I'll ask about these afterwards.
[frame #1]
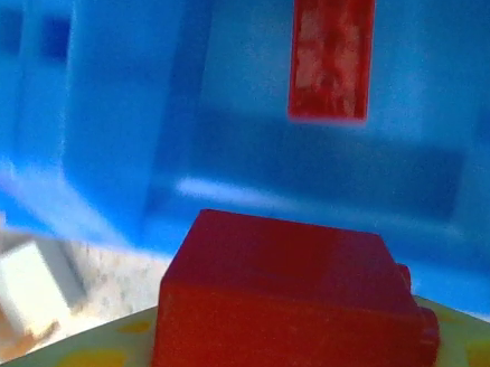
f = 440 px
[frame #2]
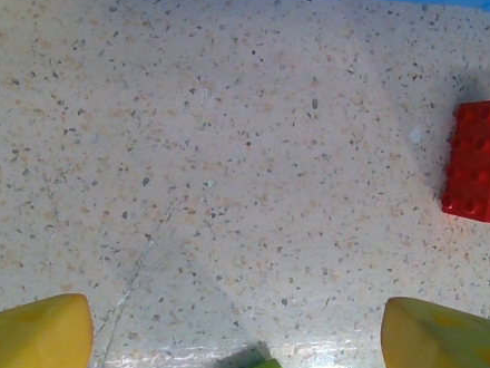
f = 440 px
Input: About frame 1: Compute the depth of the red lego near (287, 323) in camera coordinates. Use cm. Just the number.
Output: 6.5
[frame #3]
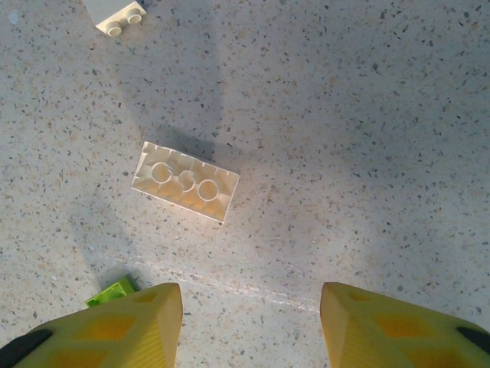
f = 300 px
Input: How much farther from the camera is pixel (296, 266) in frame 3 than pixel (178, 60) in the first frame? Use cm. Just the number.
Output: 3.7
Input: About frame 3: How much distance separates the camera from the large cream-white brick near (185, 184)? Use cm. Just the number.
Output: 18.6
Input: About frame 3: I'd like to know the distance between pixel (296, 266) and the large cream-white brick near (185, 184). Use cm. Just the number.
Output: 9.3
